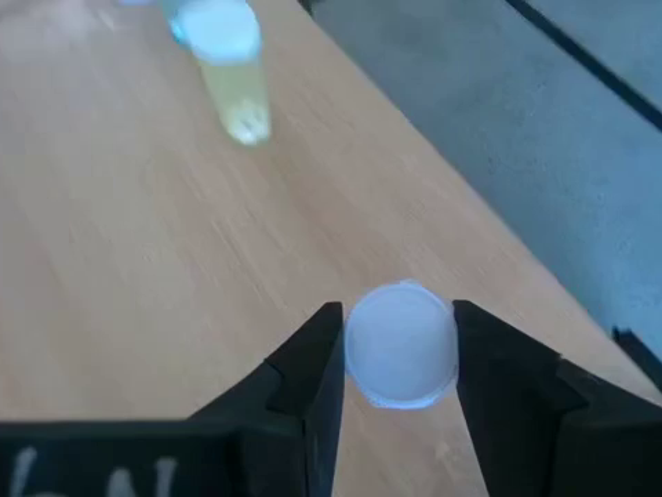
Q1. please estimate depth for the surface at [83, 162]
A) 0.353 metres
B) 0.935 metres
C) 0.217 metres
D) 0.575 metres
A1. C

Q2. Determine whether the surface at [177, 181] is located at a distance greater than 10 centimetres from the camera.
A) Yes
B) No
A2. A

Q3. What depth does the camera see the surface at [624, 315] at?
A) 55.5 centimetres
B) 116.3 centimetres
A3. B

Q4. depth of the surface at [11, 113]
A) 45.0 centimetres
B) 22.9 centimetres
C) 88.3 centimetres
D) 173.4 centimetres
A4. B

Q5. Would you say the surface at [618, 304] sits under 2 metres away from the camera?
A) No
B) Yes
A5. B

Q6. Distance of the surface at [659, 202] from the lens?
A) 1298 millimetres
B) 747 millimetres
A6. A

